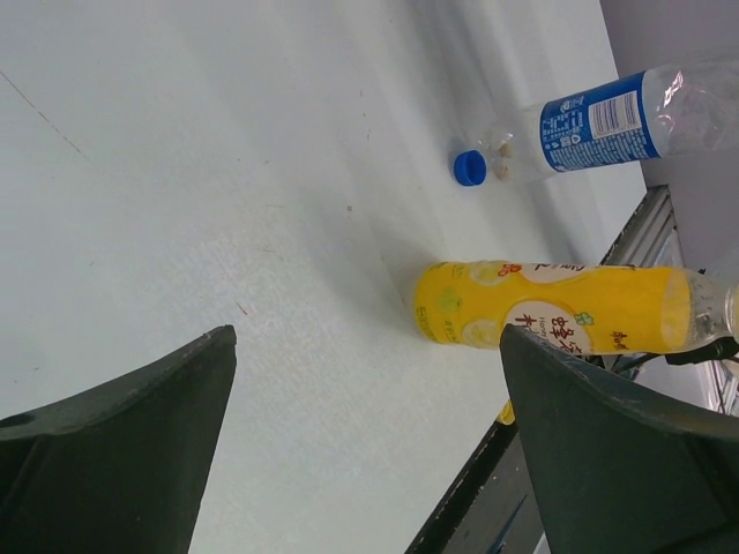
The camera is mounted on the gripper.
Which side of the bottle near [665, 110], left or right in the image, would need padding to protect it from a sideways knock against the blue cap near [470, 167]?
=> left
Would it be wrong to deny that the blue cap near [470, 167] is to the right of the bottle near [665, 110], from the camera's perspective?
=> no
